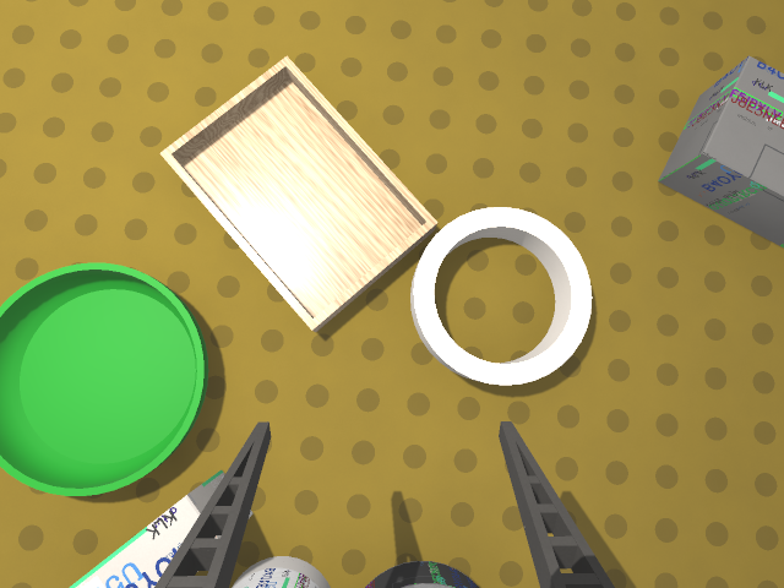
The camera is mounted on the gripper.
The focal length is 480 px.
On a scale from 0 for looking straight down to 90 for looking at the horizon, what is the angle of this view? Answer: 8°
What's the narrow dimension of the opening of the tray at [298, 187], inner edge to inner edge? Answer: 0.08 m
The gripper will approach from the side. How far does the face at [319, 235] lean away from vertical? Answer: 90°
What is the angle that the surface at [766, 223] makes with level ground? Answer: 90°
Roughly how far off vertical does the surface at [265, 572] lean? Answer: 1°
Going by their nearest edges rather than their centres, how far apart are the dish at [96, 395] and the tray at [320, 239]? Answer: 0.04 m
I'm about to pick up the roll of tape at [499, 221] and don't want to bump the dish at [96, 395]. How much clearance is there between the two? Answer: 0.12 m
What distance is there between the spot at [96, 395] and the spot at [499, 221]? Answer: 0.25 m
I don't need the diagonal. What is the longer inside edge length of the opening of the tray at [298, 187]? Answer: 0.12 m
